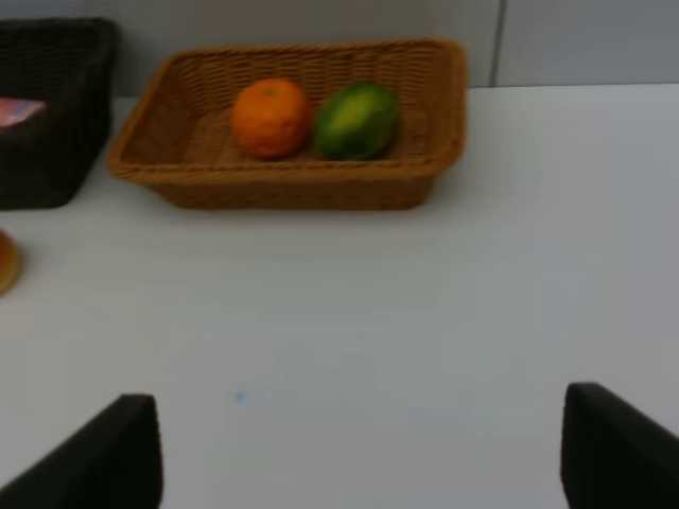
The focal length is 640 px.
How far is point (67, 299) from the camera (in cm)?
51.4
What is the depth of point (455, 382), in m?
0.425
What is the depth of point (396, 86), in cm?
61.7
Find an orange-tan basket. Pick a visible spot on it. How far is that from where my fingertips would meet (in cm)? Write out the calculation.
Where the fingertips would meet: pixel (362, 424), depth: about 12.0 cm
Orange-tan basket: pixel (150, 138), depth: about 56.9 cm
Ahead = object depth - fingertip depth = 56.9 - 12.0 = 44.9 cm
Right of the fingertips: about -17.1 cm
Down from the fingertips: about -13.8 cm
Distance = sqrt(ahead^2 + right^2 + down^2) = sqrt(44.9^2 + (-17.1)^2 + (-13.8)^2) = 50.0 cm
